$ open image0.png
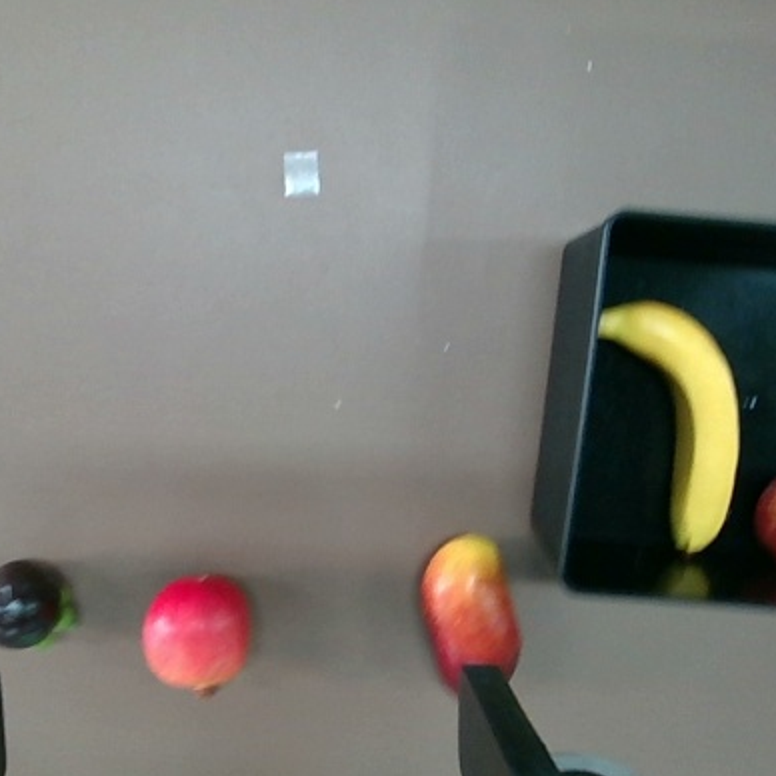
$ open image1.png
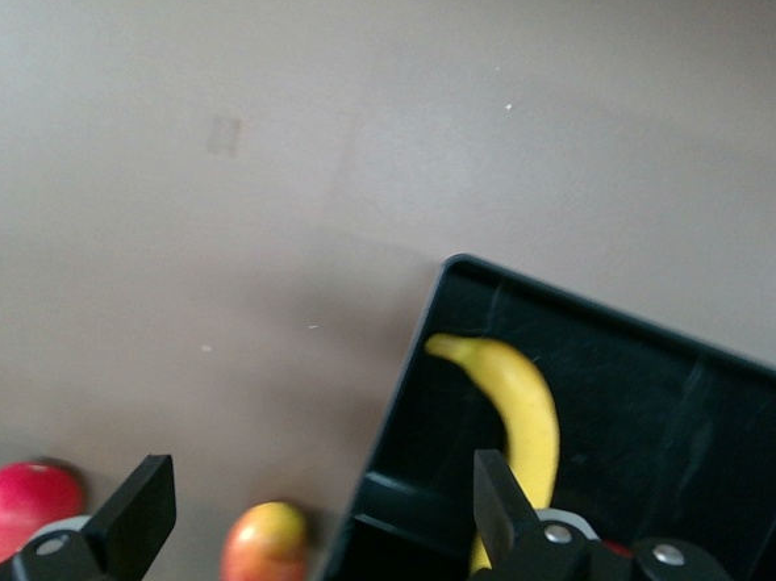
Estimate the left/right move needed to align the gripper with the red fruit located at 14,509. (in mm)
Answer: Left 245 mm
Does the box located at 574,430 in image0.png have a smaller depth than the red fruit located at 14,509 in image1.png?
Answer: No
